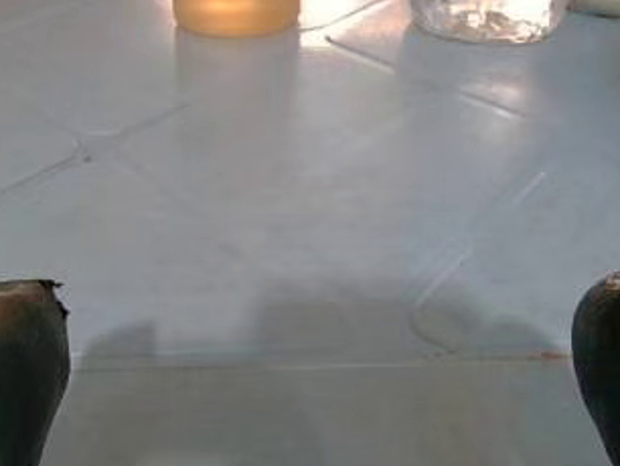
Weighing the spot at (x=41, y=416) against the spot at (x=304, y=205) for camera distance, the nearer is the spot at (x=41, y=416).
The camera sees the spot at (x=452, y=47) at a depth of 32.5 centimeters.
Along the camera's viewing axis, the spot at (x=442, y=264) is 19.8 centimeters out.
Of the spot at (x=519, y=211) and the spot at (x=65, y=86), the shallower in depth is the spot at (x=519, y=211).
